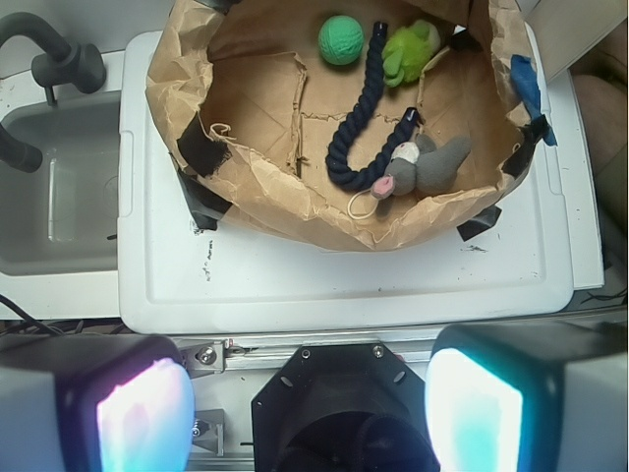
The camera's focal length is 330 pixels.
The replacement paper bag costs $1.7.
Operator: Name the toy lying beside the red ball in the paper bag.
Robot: The ball in the paper bag is green, not red, and a dark twisted rope lies beside it.
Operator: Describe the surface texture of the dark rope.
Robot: twisted, spiralling strands
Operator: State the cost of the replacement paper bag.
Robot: The replacement paper bag costs $1.7.
Operator: distance between the grey sink at (59, 188) and the spot at (341, 286)? Answer in a sentence.
Robot: The 3D distance between the grey sink at (59, 188) and the spot at (341, 286) comes to 36.0 cm.
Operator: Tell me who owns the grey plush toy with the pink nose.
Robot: I can't tell from the photo who owns the grey plush toy.
Operator: Which object, the grey sink at (59, 188) or the spot at (417, 273), has more distance to the camera? Answer in a sentence.
Robot: Given the grey sink at (59, 188) and the spot at (417, 273), the farther one from the lens is the grey sink at (59, 188).
